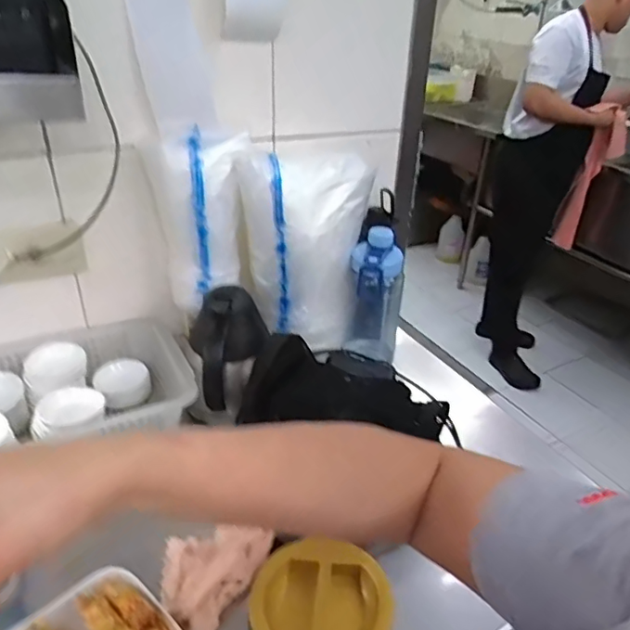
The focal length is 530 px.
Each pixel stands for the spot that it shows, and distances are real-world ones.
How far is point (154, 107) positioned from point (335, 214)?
26.6 cm

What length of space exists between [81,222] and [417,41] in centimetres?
55.7

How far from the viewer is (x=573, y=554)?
9.49 inches

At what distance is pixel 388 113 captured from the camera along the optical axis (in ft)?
2.93

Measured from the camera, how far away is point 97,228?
0.73 metres

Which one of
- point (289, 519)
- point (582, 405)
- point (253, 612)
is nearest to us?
point (289, 519)

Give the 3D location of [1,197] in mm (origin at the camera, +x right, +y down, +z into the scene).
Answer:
(-387, -145, 685)

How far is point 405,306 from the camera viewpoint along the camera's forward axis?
8.856ft

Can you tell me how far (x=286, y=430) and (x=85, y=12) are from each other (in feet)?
1.79

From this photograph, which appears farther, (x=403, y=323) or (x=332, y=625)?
(x=403, y=323)

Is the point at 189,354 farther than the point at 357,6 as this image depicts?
No

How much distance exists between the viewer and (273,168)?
2.281 ft

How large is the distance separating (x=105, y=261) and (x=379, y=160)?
45.2 centimetres

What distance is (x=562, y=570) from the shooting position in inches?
9.52

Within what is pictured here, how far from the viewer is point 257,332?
0.72 m

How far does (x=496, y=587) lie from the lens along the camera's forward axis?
276mm

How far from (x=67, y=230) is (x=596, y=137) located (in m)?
1.87

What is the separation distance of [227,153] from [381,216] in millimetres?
316

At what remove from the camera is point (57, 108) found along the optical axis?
44.1 cm

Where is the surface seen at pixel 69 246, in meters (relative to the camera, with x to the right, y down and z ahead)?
(-0.329, -0.091, 0.736)

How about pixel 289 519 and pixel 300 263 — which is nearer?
pixel 289 519

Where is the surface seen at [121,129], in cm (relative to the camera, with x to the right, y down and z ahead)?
(-23.3, -22.3, 66.4)

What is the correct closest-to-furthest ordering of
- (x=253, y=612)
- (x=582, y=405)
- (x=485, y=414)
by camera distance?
(x=253, y=612) < (x=485, y=414) < (x=582, y=405)
